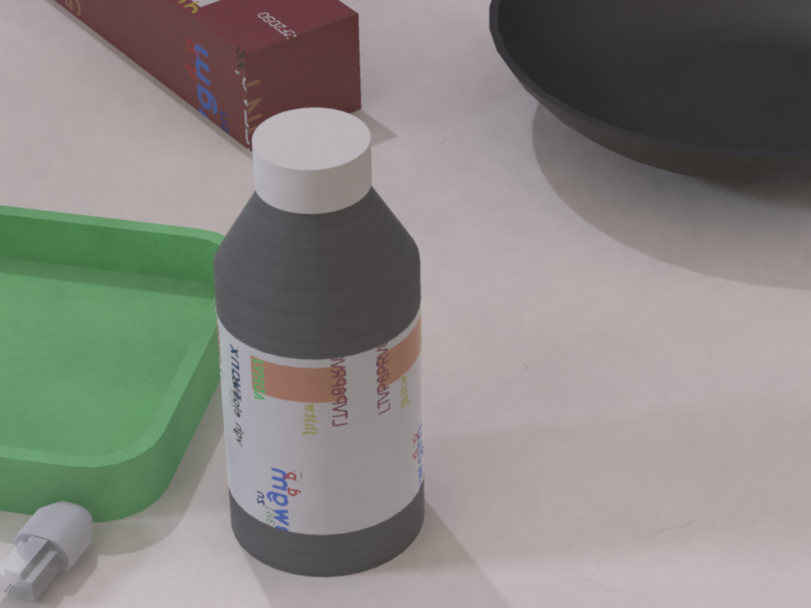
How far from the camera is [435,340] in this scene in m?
0.832

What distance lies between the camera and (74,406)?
0.803 meters

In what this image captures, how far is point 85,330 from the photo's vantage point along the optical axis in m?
0.834

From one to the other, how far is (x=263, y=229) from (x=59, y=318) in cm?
16.0

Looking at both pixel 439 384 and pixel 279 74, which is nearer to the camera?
pixel 439 384

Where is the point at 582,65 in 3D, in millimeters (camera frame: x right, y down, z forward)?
(61, -82, 948)

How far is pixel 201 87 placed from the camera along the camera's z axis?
93.4cm

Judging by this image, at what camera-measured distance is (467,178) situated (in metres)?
0.906

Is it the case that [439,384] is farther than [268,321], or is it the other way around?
[439,384]

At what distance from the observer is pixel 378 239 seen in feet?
2.300

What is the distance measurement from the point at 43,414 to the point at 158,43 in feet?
0.636

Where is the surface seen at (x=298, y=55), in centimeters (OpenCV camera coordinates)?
(-3.5, -8.2, 91.4)

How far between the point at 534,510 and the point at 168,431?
0.105 meters

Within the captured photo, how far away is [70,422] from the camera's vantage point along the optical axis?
797mm

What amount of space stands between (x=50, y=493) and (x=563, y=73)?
267mm

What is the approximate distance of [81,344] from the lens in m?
0.828

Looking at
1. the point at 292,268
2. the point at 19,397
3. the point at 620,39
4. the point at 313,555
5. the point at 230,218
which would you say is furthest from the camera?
the point at 620,39
